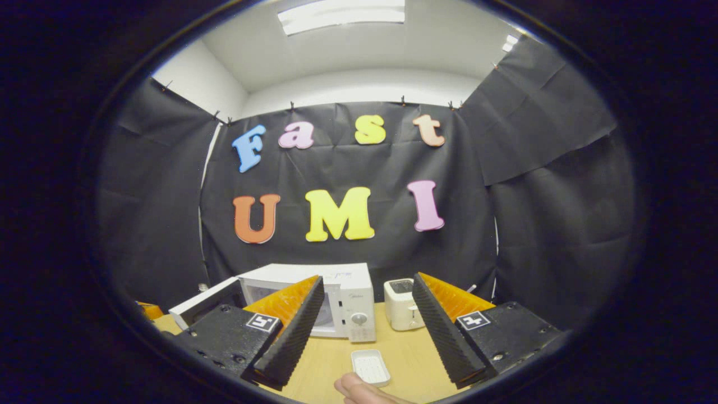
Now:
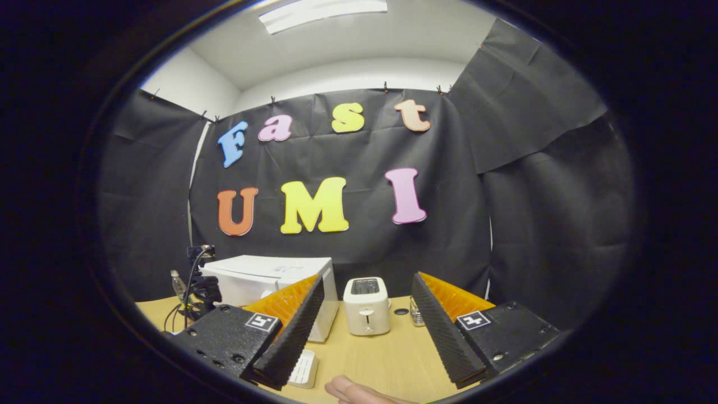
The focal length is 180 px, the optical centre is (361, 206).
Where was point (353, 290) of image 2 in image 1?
[394, 290]
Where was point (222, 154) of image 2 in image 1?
[238, 158]
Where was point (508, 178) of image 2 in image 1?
[513, 189]
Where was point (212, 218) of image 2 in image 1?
[228, 225]
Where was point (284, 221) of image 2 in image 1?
[309, 229]
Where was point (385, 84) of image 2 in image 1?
[402, 98]
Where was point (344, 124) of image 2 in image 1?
[366, 136]
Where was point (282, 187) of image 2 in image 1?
[307, 195]
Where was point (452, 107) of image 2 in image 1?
[463, 122]
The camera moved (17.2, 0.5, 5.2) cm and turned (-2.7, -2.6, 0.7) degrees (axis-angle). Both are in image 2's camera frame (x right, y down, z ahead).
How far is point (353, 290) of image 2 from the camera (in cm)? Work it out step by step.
Same point in image 1: (394, 290)
Lens distortion: too large to triangulate
Estimated depth: about 50.0 cm
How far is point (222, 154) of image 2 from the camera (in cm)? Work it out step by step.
Same point in image 1: (238, 158)
Lens distortion: too large to triangulate
Estimated depth: about 88.6 cm
